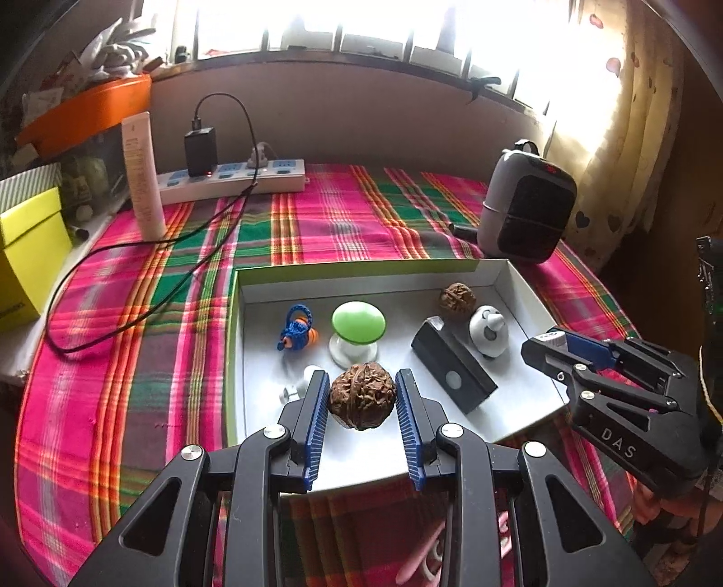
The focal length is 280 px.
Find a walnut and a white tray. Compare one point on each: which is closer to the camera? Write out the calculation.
Walnut: pixel (362, 396), depth ≈ 10.3 cm
White tray: pixel (525, 398), depth ≈ 17.8 cm
Comparison: 10.3 < 17.8
Closer to the camera: walnut
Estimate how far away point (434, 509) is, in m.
0.123
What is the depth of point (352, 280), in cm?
21.3
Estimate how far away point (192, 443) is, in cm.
12.8
